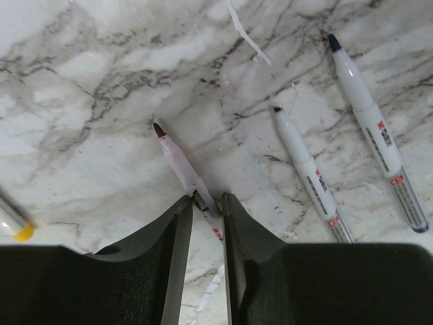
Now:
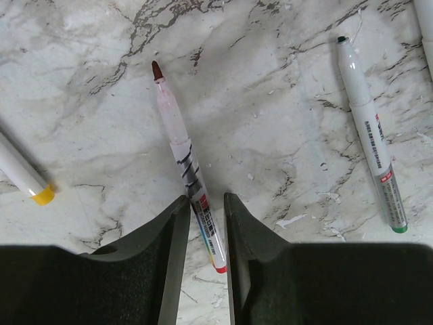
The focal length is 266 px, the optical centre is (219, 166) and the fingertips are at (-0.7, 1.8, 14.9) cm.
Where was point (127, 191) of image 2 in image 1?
[99, 229]
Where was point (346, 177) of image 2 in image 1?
[299, 218]
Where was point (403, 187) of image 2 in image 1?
[356, 227]
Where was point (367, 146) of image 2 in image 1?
[312, 196]
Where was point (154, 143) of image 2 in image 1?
[119, 190]
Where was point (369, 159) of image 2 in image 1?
[316, 205]
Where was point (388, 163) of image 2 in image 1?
[333, 210]
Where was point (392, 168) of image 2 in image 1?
[339, 213]
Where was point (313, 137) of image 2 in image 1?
[264, 185]
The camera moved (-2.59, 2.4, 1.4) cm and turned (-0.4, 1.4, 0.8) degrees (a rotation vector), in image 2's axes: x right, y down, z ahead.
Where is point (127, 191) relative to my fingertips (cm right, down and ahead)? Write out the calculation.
Same point in image 1: (99, 229)
Lens distortion: small
Corrected for the turn = (99, 229) rotated by (0.4, -1.4, -0.8) degrees = (92, 229)
Disparity in y = 229 - 191 = 38 px
Pixels from centre = 229 - 166 = 63 px
Depth = (focal length * move down - pixels from centre * move ahead) / disparity = (266 * 2.4 - 63 * 1.4) / 38 = (638.4 - 88.2) / 38 = 550.2 / 38 = 14.5 cm
Right of the camera = (x - centre x) * depth / focal length = (127 - 219) * 14.5 / 266 = -5.0 cm
Down from the camera = (y - centre y) * depth / focal length = (191 - 166) * 14.5 / 266 = 1.4 cm
Offset = (right, down, depth) - fingertips = (-5.0, 1.4, 14.5) - (-0.7, 1.8, 14.9) = (-4.3, -0.4, -0.4) cm
Would closing now pinch that exact spot? maybe
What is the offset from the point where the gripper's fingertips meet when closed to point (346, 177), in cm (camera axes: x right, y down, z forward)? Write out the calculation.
Same point in image 1: (299, 218)
Lens distortion: small
Corrected for the turn = (299, 218) rotated by (0.4, -1.4, -0.8) degrees = (293, 215)
Disparity in x = 293 - 346 = -53 px
Pixels from centre = 293 - 219 = 74 px
Depth = (focal length * move right - pixels from centre * move ahead) / disparity = (266 * (-2.59) - 74 * 1.4) / (-53) = (-688.94 - 103.6) / (-53) = -792.54 / (-53) = 15.0 cm
Right of the camera = (x - centre x) * depth / focal length = (346 - 219) * 15.0 / 266 = 7.2 cm
Down from the camera = (y - centre y) * depth / focal length = (177 - 166) * 15.0 / 266 = 0.6 cm
Offset = (right, down, depth) - fingertips = (7.2, 0.6, 15.0) - (-0.7, 1.8, 14.9) = (7.9, -1.2, 0.1) cm
Would closing now pinch that exact spot? no
